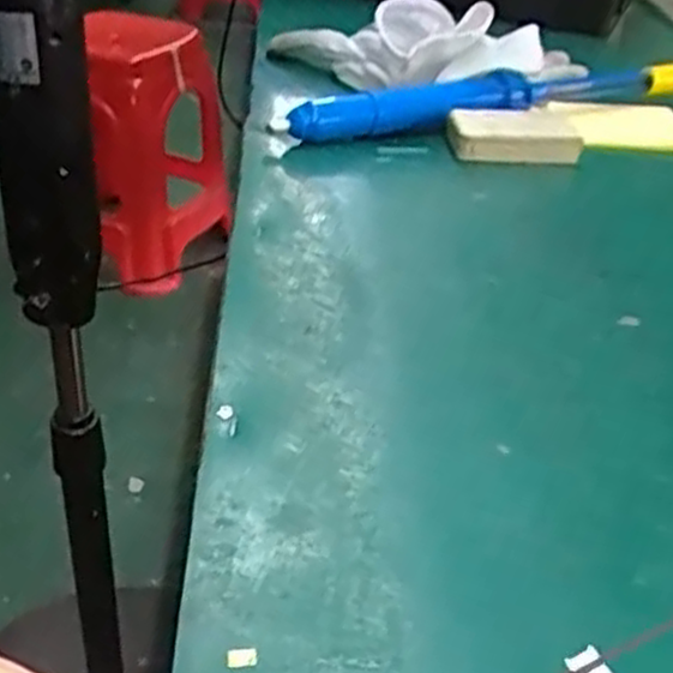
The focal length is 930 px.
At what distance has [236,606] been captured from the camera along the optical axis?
0.267 meters

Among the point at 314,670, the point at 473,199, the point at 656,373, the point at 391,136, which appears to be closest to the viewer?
the point at 314,670

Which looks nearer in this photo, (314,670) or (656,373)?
(314,670)

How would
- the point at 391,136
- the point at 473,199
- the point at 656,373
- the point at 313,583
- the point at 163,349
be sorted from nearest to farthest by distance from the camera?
the point at 313,583
the point at 656,373
the point at 473,199
the point at 391,136
the point at 163,349

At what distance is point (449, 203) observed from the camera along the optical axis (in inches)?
20.58

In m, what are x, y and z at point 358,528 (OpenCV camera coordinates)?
(0.007, 0.062, 0.300)

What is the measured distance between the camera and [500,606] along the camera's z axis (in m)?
0.276

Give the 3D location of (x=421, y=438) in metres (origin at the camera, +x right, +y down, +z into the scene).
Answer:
(0.032, 0.038, 0.347)

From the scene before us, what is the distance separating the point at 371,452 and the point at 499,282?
144 mm

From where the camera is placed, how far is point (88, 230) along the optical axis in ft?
2.305

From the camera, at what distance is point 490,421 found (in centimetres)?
35.7

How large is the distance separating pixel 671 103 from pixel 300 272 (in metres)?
0.379

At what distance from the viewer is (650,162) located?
596 millimetres

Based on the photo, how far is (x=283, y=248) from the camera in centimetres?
46.4

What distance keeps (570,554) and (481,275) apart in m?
0.183

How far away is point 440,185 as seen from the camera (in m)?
0.550

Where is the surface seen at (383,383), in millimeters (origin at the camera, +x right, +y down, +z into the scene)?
(19, 19, 378)

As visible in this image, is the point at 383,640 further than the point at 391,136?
No

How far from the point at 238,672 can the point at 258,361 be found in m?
0.153

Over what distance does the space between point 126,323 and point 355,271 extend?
1550mm

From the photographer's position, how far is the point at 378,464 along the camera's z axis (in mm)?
331

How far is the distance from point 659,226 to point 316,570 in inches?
12.92

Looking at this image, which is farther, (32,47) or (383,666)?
(32,47)
